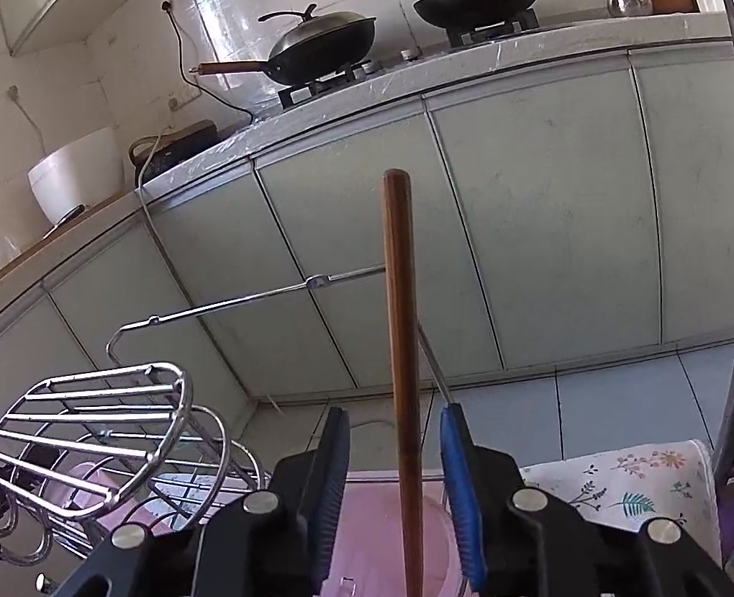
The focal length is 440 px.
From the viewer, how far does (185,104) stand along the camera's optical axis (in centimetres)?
144.9

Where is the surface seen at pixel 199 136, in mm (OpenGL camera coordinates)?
(-518, 495, -1232)

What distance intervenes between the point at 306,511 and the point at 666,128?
85.7 cm

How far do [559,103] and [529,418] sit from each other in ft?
2.220

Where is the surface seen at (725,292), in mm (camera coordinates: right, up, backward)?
(790, 18, -746)

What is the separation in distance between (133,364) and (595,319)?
107.1 cm

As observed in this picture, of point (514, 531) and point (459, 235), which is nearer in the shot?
point (514, 531)

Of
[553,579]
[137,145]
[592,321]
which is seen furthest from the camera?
[137,145]

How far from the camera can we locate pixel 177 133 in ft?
3.874

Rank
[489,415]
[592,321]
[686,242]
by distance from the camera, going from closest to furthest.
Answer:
[686,242] → [592,321] → [489,415]

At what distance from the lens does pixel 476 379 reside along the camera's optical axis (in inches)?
41.94

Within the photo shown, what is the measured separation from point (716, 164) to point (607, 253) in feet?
0.989

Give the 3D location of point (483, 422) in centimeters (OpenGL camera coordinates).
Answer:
(27.1, -28.9, -98.4)

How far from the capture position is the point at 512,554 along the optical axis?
0.217 ft

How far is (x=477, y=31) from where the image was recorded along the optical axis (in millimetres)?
881

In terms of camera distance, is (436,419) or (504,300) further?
(436,419)

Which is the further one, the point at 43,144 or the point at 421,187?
the point at 43,144

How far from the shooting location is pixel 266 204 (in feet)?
3.105

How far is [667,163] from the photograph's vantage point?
0.663 m

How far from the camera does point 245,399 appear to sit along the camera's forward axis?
131.3 cm

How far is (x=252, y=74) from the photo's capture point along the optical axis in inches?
52.73

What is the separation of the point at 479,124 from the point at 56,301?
36.46 inches

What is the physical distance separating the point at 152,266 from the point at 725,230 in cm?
134.5
